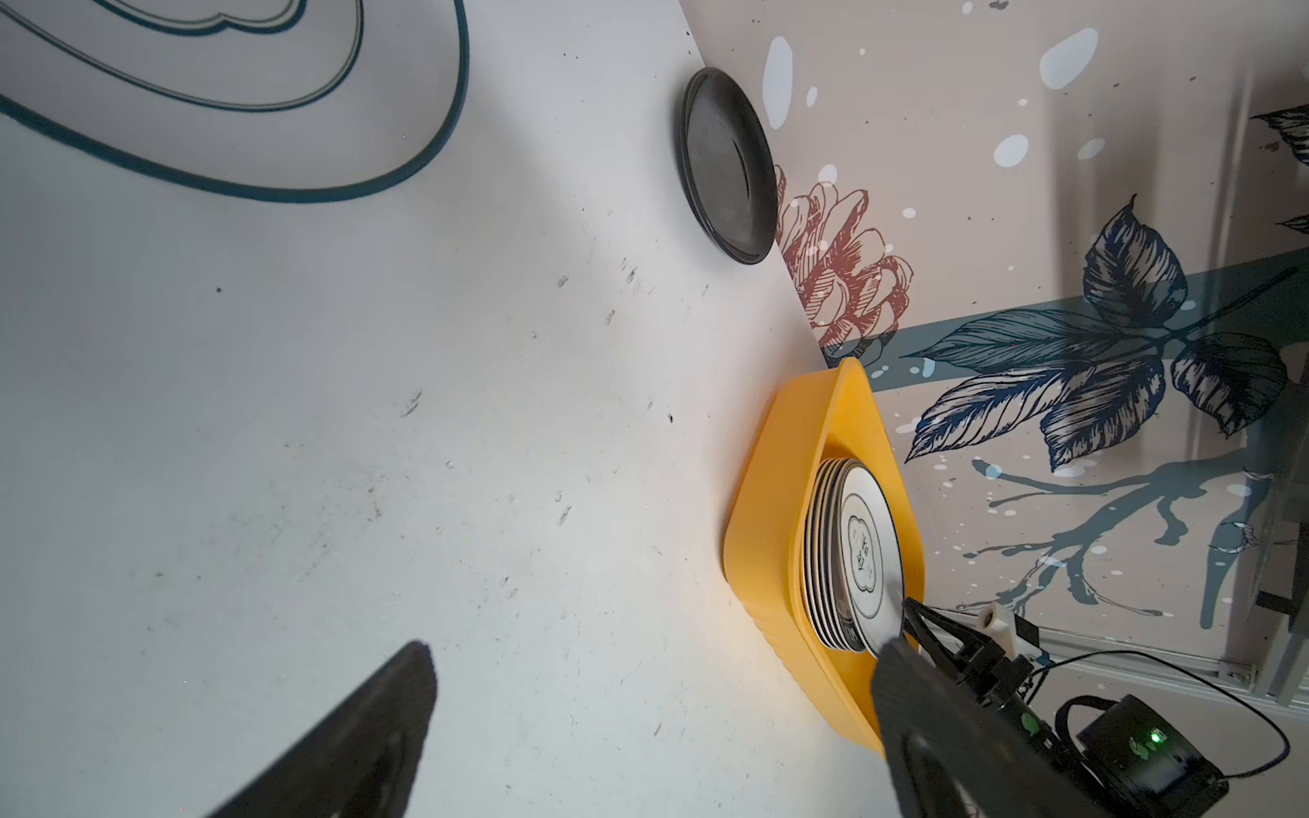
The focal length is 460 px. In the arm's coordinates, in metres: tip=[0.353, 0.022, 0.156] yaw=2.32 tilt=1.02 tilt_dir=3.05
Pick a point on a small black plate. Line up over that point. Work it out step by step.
Small black plate: pixel (725, 157)
Going straight down, the gripper lands at: (372, 571)
Offset right in the picture: about 0.253 m
Offset up in the picture: about 0.290 m
Picture right, in the arm's axes = (cos(yaw), sin(yaw)) = (cos(2.32), sin(2.32)) = (-0.681, 0.732)
Picture up, in the arm's axes = (-sin(yaw), cos(yaw)) = (-0.732, -0.681)
Move = offset right * picture right + offset up * picture up = 0.253 * (-0.681, 0.732) + 0.290 * (-0.732, -0.681) = (-0.385, -0.012) m
Target = tip + move = (0.353, 0.022) + (-0.385, -0.012) = (-0.032, 0.010) m
Length of the move = sqrt((-0.385)^2 + (-0.012)^2) = 0.385 m
Lined up already (within 0.02 m)? 0.385 >= 0.02, so no
